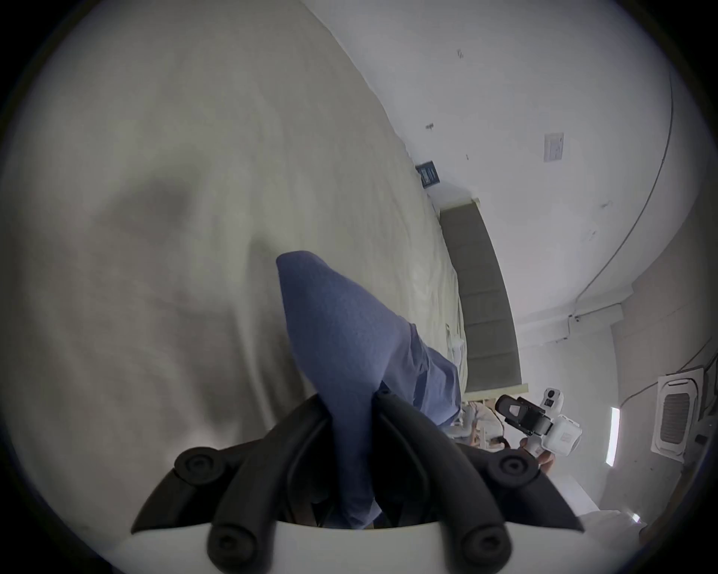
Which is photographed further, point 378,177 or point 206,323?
point 378,177

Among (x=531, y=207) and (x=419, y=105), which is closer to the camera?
(x=419, y=105)

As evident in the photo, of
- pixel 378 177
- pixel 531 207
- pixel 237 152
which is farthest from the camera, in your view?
pixel 531 207

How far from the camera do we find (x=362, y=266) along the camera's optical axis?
0.242 m

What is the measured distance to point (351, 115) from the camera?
32.0 cm

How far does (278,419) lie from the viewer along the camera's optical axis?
113mm

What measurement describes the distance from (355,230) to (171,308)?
20.4cm

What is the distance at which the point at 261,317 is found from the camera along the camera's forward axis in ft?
0.387

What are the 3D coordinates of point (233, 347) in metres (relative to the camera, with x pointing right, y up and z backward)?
(-0.068, -0.032, -0.099)

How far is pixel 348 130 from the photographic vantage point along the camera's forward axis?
0.287 meters

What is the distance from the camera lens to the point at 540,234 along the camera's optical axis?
1399 mm

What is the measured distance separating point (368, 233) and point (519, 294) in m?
2.289

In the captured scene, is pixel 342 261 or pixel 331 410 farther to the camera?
pixel 342 261

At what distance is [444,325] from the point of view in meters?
0.637

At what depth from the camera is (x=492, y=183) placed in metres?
1.089

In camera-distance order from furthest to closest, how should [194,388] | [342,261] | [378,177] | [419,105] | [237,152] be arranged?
[419,105], [378,177], [342,261], [237,152], [194,388]

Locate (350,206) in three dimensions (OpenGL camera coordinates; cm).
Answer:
(-1.0, 9.7, -24.1)

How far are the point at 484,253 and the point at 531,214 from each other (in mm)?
725

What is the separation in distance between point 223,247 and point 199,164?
54 mm

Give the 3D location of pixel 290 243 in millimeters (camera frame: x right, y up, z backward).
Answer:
(-50, 32, -147)

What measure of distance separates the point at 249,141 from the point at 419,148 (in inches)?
44.60

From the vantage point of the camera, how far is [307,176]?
6.94 inches

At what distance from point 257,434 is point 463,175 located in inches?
56.11
